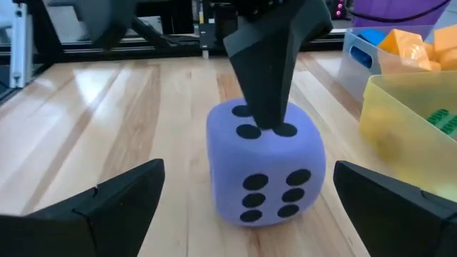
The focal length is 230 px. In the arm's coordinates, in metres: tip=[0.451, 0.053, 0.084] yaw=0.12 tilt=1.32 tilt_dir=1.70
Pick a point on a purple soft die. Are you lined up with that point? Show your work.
Purple soft die: at (264, 160)
Spot straight below the gripper: below the picture
Gap right in the picture ≈ 0.010 m
Gap up in the picture ≈ 0.027 m
Picture right, in the arm's axes = (cos(yaw), sin(yaw)) = (cos(0.12), sin(0.12)) = (0.993, 0.120)
Picture up, in the arm's axes = (-sin(yaw), cos(yaw)) = (-0.120, 0.993)
Move = gap right * picture right + gap up * picture up = 0.010 * (0.993, 0.120) + 0.027 * (-0.120, 0.993) = (0.007, 0.028) m
Target = tip + move = (0.451, 0.053) + (0.007, 0.028) = (0.458, 0.081) m
Length of the move = sqrt(0.007^2 + 0.028^2) = 0.029 m
Lined up (within 0.02 m)? 0.029 >= 0.02, so no
